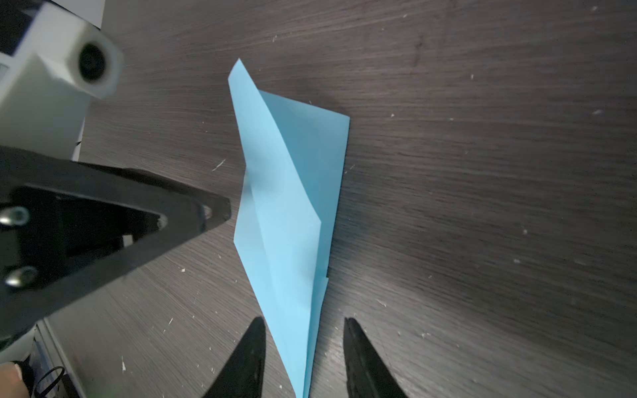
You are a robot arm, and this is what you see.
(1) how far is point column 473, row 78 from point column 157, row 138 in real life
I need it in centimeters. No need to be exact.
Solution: Looks like 34 cm.
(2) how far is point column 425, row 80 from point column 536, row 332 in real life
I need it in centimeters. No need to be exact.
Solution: Looks like 14 cm.
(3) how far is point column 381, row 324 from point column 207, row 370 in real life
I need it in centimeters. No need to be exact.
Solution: Looks like 18 cm.
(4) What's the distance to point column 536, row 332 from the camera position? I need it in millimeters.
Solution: I'd say 105 mm.
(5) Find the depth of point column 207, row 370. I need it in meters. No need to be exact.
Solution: 0.21 m or so.
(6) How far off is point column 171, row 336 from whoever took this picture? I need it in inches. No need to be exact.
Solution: Estimated at 10 in.
